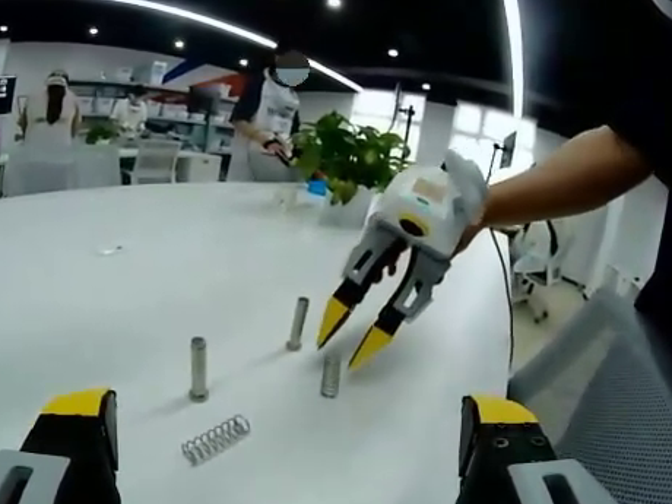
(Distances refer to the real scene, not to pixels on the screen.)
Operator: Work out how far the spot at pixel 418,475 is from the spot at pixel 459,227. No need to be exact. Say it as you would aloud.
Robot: one hundred ninety-three millimetres
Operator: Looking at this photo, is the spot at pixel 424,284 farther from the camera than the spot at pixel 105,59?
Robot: no
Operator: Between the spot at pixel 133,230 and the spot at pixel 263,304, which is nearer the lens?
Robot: the spot at pixel 263,304
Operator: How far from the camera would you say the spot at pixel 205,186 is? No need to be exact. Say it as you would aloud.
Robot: one thousand one hundred fifty-four millimetres
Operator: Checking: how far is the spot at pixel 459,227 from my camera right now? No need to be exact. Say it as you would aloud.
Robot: two hundred twenty-eight millimetres
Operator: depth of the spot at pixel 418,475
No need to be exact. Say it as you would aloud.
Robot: one hundred eighty-two millimetres
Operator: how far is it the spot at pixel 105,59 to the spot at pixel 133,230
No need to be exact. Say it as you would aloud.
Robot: five thousand thirty-one millimetres
